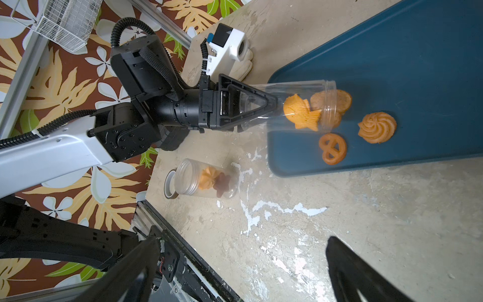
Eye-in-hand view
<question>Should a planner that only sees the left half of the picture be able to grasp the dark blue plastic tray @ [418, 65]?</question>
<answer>No</answer>
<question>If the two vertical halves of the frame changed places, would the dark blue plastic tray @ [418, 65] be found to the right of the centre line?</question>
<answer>No</answer>
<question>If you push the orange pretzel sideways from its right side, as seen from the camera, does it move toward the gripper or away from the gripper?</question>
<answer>Toward the gripper</answer>
